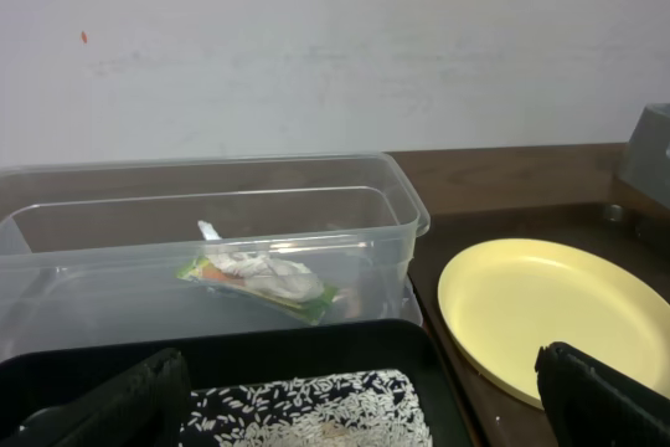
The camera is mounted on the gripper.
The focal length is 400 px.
end effector lateral offset to the white tissue at pixel x=281, y=278 = left: 5.0 cm
the round pale-yellow plate at pixel x=532, y=293 offset from gripper (L/R) = right: 15.1 cm
gripper advance to level with the white tissue at pixel x=281, y=278 = 14.5 cm
